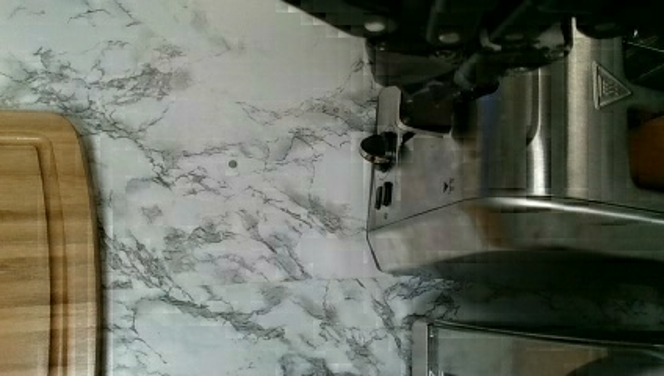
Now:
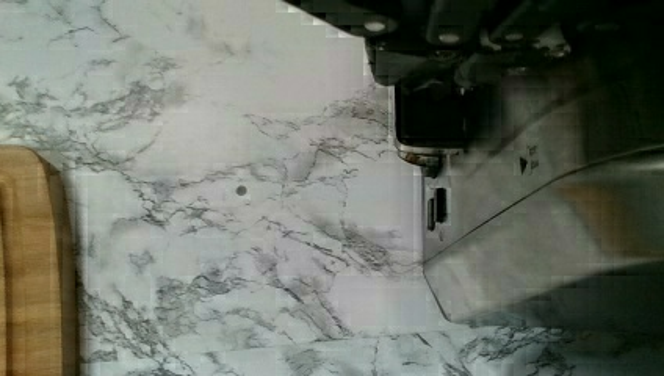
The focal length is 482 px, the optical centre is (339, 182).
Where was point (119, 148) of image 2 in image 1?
[133, 119]
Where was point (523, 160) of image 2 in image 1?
[446, 184]
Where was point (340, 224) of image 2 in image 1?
[307, 196]
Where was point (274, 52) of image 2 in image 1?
[263, 51]
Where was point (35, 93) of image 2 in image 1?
[58, 64]
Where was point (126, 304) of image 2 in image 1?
[139, 246]
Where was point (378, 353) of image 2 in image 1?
[328, 290]
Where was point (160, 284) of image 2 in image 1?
[167, 232]
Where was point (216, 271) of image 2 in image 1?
[211, 225]
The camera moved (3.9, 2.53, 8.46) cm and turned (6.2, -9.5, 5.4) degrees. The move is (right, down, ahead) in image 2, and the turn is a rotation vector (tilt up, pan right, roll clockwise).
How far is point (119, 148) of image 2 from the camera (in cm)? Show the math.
In image 1: (133, 119)
Lens distortion: small
Without the rotation = (133, 119) rotated by (-6.2, 9.5, -5.4) degrees = (221, 188)
Shift in x = 221 - 119 = 102 px
Pixels from centre = 221 - 339 = -118 px
Depth = (focal length * move right - pixels from centre * move ahead) / shift = (482 * 3.9 - (-118) * 8.46) / 102 = (1879.8 - (-998.28)) / 102 = 2878.08 / 102 = 28.2 cm
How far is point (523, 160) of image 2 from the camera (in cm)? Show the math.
In image 1: (446, 184)
Lens distortion: small
Without the rotation = (446, 184) rotated by (-6.2, 9.5, -5.4) degrees = (537, 223)
Shift in y = 223 - 160 = 63 px
Pixels from centre = 223 - 182 = 41 px
Depth = (focal length * move down - pixels from centre * move ahead) / shift = (482 * 2.53 - 41 * 8.46) / 63 = (1219.46 - 346.86) / 63 = 872.6 / 63 = 13.9 cm
